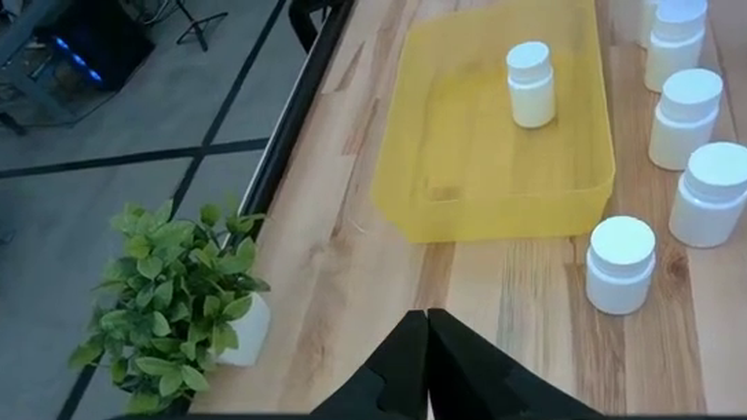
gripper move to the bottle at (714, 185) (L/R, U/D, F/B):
18.8 cm to the right / 0.2 cm up / 17.2 cm forward
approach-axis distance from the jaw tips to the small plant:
19.9 cm
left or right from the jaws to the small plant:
left
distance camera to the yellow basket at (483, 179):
42.4 cm
